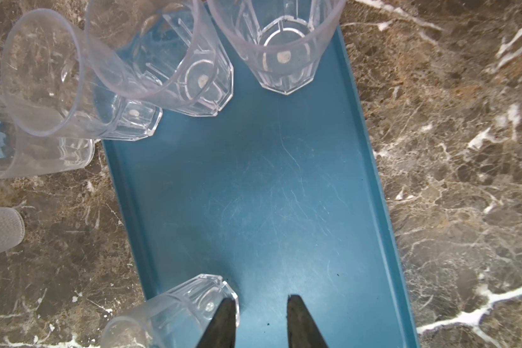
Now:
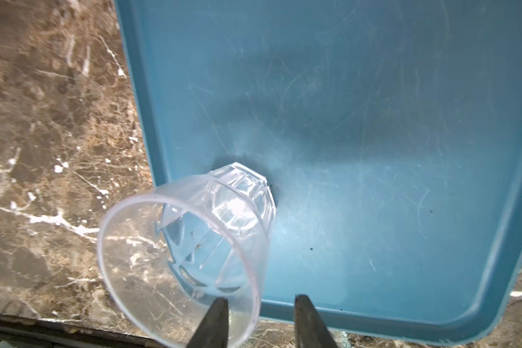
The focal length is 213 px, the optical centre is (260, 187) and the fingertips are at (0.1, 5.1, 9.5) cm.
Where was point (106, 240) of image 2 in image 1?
out of view
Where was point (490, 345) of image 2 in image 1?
out of view
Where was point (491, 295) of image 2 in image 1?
[409, 334]
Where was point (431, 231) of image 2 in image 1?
[344, 289]
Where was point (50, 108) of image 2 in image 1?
[71, 255]
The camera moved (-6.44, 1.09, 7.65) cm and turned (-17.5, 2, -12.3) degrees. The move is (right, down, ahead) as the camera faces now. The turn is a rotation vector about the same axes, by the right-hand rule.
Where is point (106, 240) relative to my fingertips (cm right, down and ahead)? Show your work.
Match in image 1: out of view, so can't triangulate
Estimated depth ≈ 10.5 cm
Right of the camera = (x - centre x) · depth / focal length = (106 - 260) · 10.5 / 213 = -7.6 cm
Down from the camera = (y - centre y) · depth / focal length = (240 - 187) · 10.5 / 213 = 2.6 cm
Offset = (right, down, depth) - fingertips = (-7.6, 2.6, 10.5) - (0.1, 5.1, 9.5) = (-7.7, -2.5, 1.0) cm
Between the fingers? no
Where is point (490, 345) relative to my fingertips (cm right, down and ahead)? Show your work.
Match in image 1: out of view, so can't triangulate
Estimated depth ≈ 18.0 cm
Right of the camera ≈ 19.4 cm
Down from the camera ≈ 12.5 cm
Offset = (right, down, depth) - fingertips = (19.4, 12.5, 18.0) - (0.1, 5.1, 9.5) = (19.3, 7.4, 8.5) cm
Between the fingers? no
